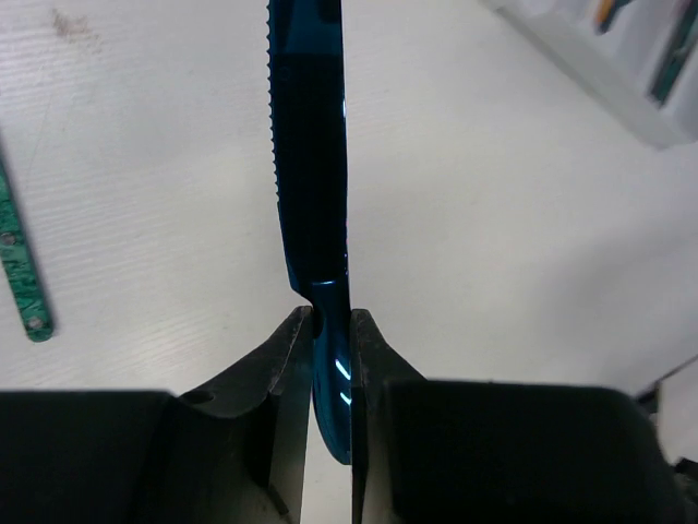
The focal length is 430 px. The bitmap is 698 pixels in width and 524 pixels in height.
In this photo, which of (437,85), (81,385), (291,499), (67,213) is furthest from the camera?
(437,85)

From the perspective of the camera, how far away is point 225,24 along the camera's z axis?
0.744 ft

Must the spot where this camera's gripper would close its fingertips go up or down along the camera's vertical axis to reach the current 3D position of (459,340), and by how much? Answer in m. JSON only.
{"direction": "down", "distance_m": 0.043}

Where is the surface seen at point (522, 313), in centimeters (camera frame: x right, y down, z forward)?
(16.0, 4.0, 38.2)

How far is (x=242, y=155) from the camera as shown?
249mm

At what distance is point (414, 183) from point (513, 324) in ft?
0.555

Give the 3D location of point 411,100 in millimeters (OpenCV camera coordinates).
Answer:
(45, -112, 283)

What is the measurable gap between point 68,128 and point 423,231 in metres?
0.227

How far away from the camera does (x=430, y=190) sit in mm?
307

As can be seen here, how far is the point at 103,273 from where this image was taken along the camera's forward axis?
0.773 ft

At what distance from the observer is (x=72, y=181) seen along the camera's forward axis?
0.218 meters

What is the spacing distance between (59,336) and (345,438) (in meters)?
0.174

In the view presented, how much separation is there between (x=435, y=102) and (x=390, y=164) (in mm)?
53

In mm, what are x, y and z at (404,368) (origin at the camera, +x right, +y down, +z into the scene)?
(13, 21, 91)

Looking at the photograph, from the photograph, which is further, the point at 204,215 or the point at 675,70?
the point at 675,70

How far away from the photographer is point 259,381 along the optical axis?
0.269 ft

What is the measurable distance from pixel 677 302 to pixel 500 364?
26.1 cm

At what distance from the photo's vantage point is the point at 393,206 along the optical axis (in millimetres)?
299

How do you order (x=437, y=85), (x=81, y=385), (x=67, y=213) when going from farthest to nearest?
(x=437, y=85), (x=81, y=385), (x=67, y=213)

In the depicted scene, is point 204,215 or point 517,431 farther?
point 204,215

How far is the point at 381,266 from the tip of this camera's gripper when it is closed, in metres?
0.163

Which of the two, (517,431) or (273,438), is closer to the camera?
(517,431)

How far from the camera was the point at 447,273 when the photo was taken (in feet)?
1.097

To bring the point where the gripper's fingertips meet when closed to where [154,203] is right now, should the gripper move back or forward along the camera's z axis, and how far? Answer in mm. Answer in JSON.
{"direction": "forward", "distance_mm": 87}

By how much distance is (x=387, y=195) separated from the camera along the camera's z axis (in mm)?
294

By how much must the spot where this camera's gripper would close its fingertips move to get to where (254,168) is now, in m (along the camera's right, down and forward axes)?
(-0.048, -0.077, 0.104)

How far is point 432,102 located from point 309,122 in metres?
0.212
